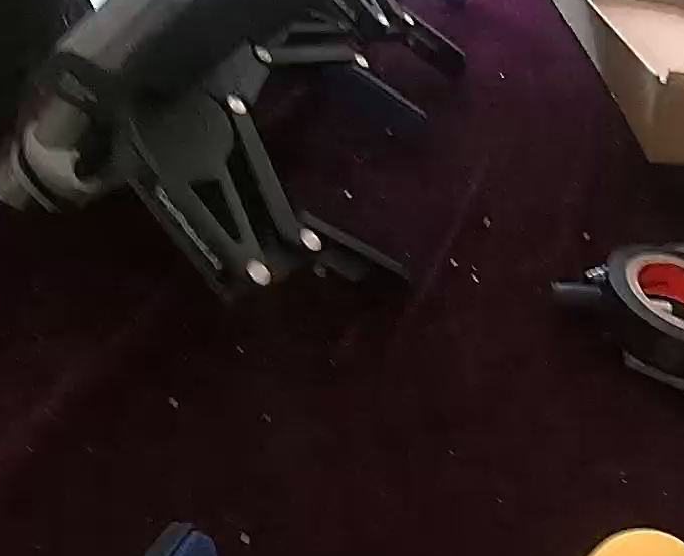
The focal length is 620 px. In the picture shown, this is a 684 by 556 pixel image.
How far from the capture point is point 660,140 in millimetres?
197

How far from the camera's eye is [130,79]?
0.176m

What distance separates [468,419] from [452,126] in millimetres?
159

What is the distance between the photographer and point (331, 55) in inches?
10.52

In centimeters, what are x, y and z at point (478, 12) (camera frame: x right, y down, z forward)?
(8.4, -18.1, 38.3)

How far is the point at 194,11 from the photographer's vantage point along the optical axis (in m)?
0.160

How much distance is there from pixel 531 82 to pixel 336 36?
11.5 centimetres

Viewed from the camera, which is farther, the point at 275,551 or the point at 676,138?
the point at 676,138

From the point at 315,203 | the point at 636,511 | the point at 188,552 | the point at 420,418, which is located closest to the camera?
the point at 188,552

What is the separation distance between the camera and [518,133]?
290 mm

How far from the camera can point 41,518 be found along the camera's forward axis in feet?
0.592

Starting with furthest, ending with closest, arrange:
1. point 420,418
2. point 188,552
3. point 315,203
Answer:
point 315,203 → point 420,418 → point 188,552

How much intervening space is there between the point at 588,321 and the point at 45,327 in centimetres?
21.3

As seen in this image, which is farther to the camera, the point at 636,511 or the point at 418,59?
the point at 418,59

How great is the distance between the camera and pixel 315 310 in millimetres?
226

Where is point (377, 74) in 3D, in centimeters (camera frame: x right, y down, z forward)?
(1.6, -11.3, 33.2)

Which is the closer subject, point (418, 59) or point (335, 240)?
point (335, 240)

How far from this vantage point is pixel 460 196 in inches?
10.24

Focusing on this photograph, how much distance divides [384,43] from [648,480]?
28.6 cm

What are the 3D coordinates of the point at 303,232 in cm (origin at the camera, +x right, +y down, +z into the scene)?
(-1.3, -1.5, 20.1)

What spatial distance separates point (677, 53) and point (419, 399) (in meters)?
0.289

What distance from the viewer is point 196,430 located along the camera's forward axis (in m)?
0.197

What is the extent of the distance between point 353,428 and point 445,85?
0.669ft
